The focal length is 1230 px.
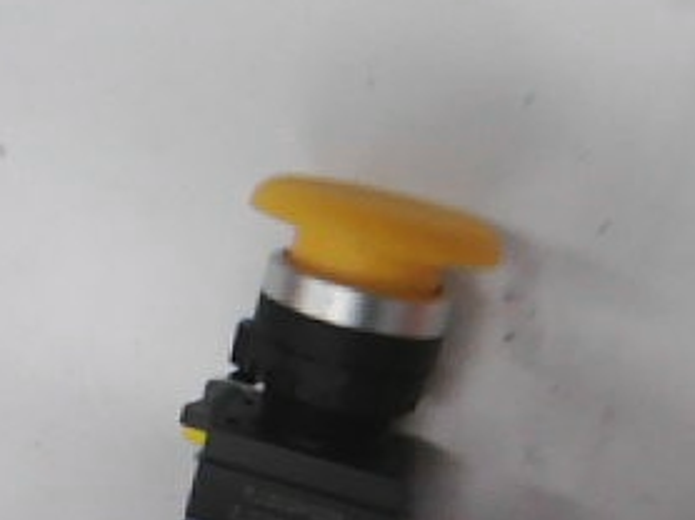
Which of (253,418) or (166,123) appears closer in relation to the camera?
(253,418)

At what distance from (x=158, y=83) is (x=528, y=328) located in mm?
78

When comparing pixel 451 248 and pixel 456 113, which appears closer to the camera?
pixel 451 248

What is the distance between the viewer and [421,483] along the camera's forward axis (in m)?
0.221

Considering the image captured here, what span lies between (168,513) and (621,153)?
103mm

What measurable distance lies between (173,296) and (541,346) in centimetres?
6.6

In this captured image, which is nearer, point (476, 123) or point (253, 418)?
point (253, 418)

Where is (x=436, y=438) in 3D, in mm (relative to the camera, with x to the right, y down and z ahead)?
(16, 32, 220)

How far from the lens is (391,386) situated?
0.638 ft

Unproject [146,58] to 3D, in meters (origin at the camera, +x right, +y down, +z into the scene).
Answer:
(-0.035, -0.035, 0.217)

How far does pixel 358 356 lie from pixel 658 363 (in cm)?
5.9

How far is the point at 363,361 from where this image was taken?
19.1 cm

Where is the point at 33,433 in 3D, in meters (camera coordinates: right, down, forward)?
(-0.058, 0.032, 0.223)

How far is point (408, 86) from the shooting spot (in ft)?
0.707

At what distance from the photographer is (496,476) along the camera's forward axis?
0.220 m

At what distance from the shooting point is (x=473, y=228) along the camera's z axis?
0.200m

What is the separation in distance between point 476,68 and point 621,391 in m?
0.062

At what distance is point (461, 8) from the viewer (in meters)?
0.214

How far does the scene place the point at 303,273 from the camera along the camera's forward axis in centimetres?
18.8

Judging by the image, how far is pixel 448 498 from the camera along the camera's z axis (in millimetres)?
221
